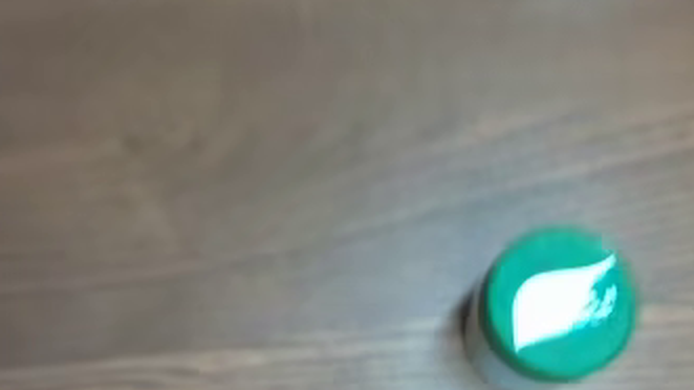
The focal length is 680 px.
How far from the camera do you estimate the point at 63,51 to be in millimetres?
429

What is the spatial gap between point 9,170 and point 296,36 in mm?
173

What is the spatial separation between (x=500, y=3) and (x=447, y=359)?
228 mm

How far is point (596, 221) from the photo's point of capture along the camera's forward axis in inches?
14.72

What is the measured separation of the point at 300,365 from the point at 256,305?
0.040m

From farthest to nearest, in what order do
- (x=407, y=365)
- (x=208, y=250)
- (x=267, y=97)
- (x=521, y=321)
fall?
1. (x=267, y=97)
2. (x=208, y=250)
3. (x=407, y=365)
4. (x=521, y=321)

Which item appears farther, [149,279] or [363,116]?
[363,116]

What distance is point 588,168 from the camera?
386 millimetres

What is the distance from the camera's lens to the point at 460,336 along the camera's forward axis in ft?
1.164

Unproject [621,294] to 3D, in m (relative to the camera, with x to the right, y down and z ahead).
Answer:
(0.117, 0.042, 0.274)

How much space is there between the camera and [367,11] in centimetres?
43.1

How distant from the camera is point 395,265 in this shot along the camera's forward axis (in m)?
0.371

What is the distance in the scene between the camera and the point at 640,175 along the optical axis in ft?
1.257

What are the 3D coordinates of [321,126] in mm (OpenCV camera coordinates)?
(-13, -39, 404)

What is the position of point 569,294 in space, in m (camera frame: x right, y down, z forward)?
(0.094, 0.042, 0.275)

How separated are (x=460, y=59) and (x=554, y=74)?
0.059m

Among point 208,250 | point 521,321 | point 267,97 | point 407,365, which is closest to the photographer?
point 521,321

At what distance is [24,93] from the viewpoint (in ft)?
1.377

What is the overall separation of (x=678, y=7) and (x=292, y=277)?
11.93 inches

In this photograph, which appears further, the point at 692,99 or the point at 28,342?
the point at 692,99

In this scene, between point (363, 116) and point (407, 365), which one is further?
point (363, 116)

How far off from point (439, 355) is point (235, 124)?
17.4 centimetres

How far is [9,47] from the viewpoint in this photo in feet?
1.414
